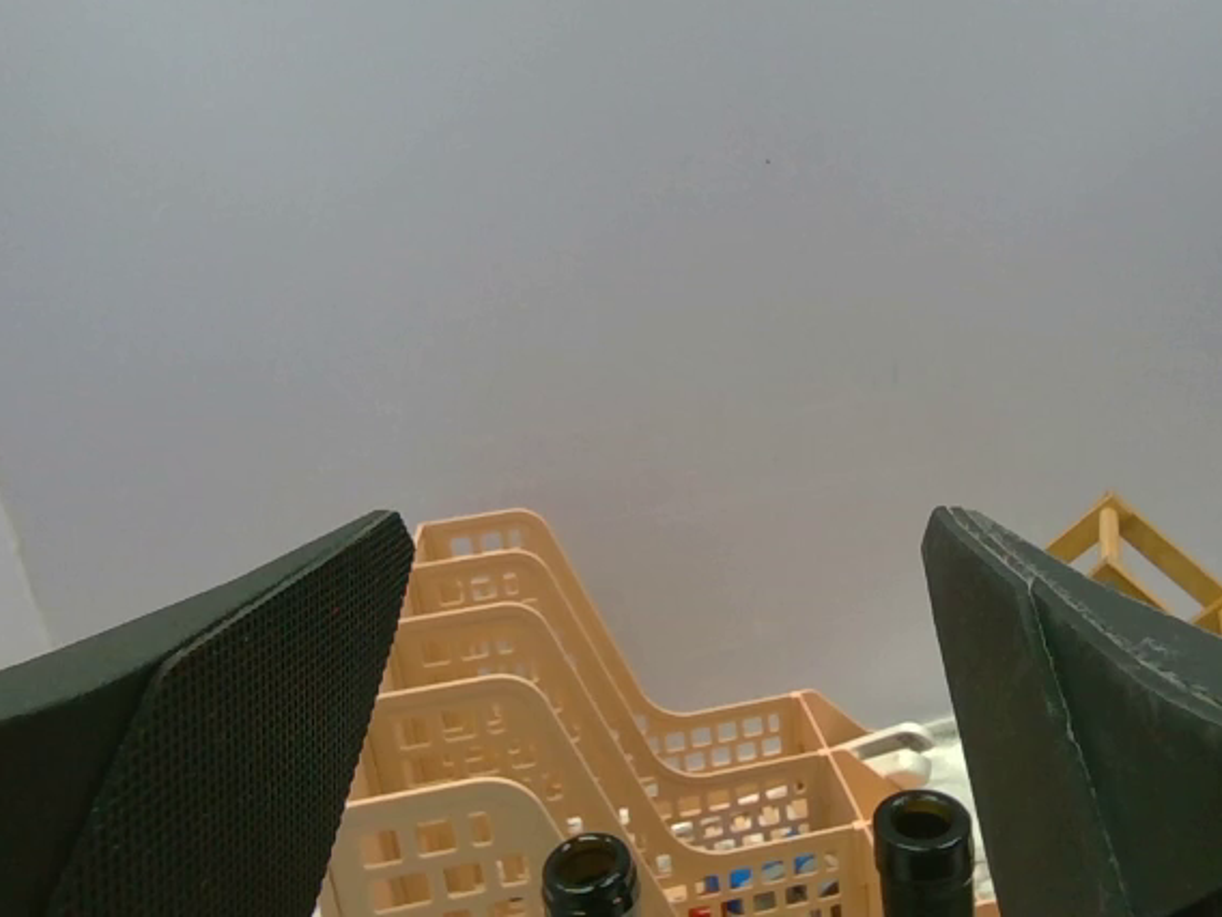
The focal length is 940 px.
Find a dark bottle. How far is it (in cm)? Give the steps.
Pixel: (590, 872)
Edge pixels: (543, 875), (635, 875)
Span in pixels = 635 - 543 = 92 px
Real span: about 2.7 cm
Distance from the camera = focal length * real span / span in pixels = 940 * 2.7 / 92 = 27.6 cm
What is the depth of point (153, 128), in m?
0.599
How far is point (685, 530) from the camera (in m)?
0.738
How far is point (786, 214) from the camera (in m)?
0.693
